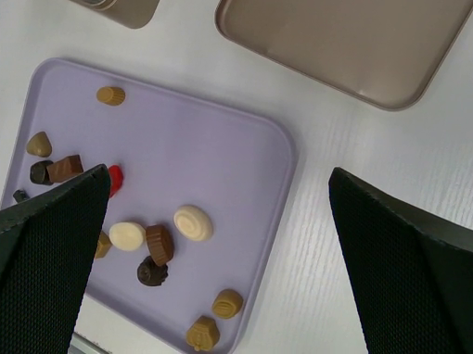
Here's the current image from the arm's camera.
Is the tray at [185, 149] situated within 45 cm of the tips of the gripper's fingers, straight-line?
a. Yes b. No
a.
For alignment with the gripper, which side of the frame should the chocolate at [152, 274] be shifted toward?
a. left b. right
b.
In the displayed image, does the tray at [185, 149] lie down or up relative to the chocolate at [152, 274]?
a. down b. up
b.
